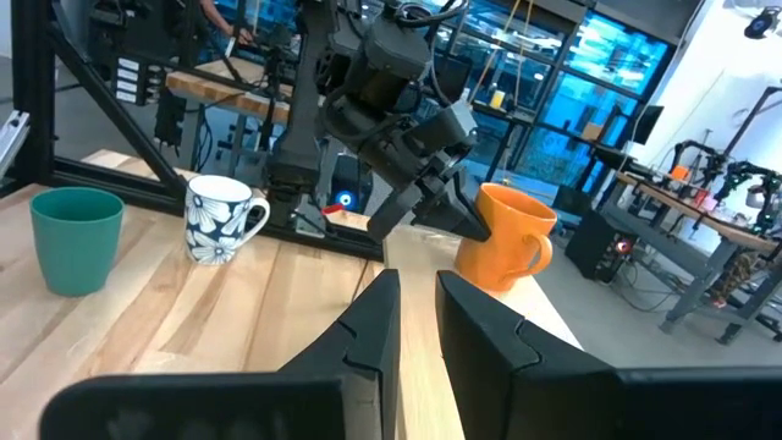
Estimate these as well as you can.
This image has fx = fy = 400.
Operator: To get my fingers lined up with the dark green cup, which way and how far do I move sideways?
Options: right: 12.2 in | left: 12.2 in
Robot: left: 12.2 in
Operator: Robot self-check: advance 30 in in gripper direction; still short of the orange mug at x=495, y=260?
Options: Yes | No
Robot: No
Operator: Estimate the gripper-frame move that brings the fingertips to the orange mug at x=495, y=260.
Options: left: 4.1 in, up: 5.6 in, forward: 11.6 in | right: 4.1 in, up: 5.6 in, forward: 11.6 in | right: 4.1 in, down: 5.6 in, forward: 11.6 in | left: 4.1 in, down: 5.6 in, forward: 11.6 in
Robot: right: 4.1 in, down: 5.6 in, forward: 11.6 in
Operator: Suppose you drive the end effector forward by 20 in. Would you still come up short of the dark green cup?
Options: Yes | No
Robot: No
